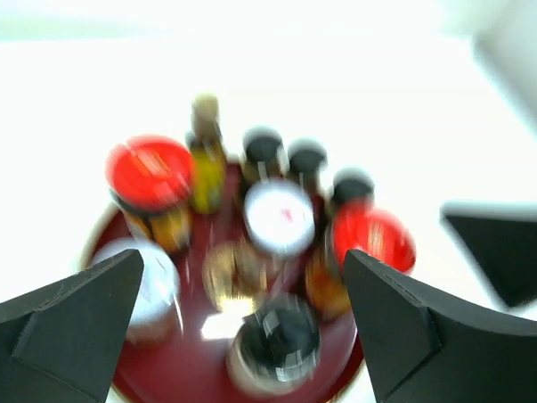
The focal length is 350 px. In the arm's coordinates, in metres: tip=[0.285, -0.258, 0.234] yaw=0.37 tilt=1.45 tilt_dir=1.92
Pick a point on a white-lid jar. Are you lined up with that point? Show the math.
White-lid jar: pixel (155, 314)
Spot straight below the gripper: (204, 357)
Error right in the image ≈ -0.042 m
Error up in the image ≈ 0.010 m
Image right, in the arm's axes = (cos(yaw), sin(yaw)) = (cos(0.37), sin(0.37)) = (0.932, 0.362)
Image up, in the arm's axes = (-sin(yaw), cos(yaw)) = (-0.362, 0.932)
Move = error right × image right + error up × image up = -0.042 × (0.932, 0.362) + 0.010 × (-0.362, 0.932) = (-0.043, -0.006) m
Target = tip + move = (0.285, -0.258) + (-0.043, -0.006) = (0.242, -0.264) m
Length of the move = √((-0.043)² + (-0.006)²) = 0.043 m
Lined up (within 0.02 m)? 0.043 ≥ 0.02, so no
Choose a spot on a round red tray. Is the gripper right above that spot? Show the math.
Round red tray: pixel (176, 381)
Spot straight below the gripper: (204, 357)
Error right in the image ≈ -0.024 m
Error up in the image ≈ -0.022 m
Image right, in the arm's axes = (cos(yaw), sin(yaw)) = (cos(0.37), sin(0.37)) = (0.932, 0.362)
Image up, in the arm's axes = (-sin(yaw), cos(yaw)) = (-0.362, 0.932)
Move = error right × image right + error up × image up = -0.024 × (0.932, 0.362) + (-0.022) × (-0.362, 0.932) = (-0.014, -0.029) m
Target = tip + move = (0.285, -0.258) + (-0.014, -0.029) = (0.271, -0.287) m
Length of the move = √((-0.014)² + (-0.029)²) = 0.032 m
Lined up (within 0.02 m)? 0.032 ≥ 0.02, so no
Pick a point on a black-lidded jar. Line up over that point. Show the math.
Black-lidded jar: pixel (262, 142)
Spot straight below the gripper: (204, 357)
Error right in the image ≈ 0.035 m
Error up in the image ≈ 0.178 m
Image right, in the arm's axes = (cos(yaw), sin(yaw)) = (cos(0.37), sin(0.37)) = (0.932, 0.362)
Image up, in the arm's axes = (-sin(yaw), cos(yaw)) = (-0.362, 0.932)
Move = error right × image right + error up × image up = 0.035 × (0.932, 0.362) + 0.178 × (-0.362, 0.932) = (-0.032, 0.179) m
Target = tip + move = (0.285, -0.258) + (-0.032, 0.179) = (0.253, -0.079) m
Length of the move = √((-0.032)² + 0.179²) = 0.182 m
Lined up before the move (within 0.02 m)? 0.182 ≥ 0.02, so no
